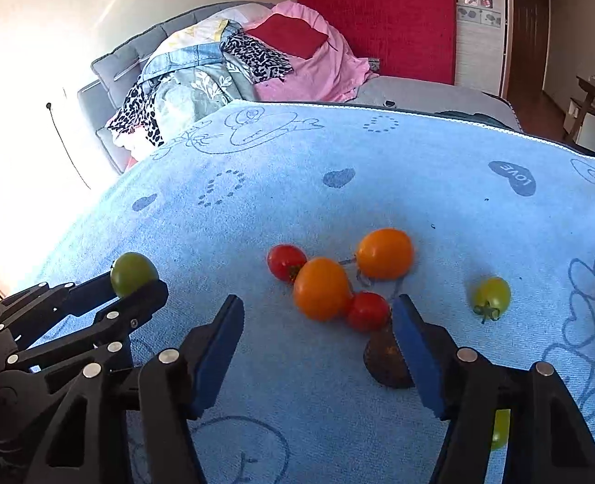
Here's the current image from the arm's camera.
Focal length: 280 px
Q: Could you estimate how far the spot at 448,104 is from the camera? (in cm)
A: 132.0 centimeters
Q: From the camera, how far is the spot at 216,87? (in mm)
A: 878 millimeters
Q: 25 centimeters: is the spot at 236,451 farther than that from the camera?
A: no
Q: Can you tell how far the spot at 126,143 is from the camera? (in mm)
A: 1229 millimeters
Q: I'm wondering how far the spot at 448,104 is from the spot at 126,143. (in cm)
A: 179.8 centimeters
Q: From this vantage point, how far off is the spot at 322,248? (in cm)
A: 22.8 centimeters
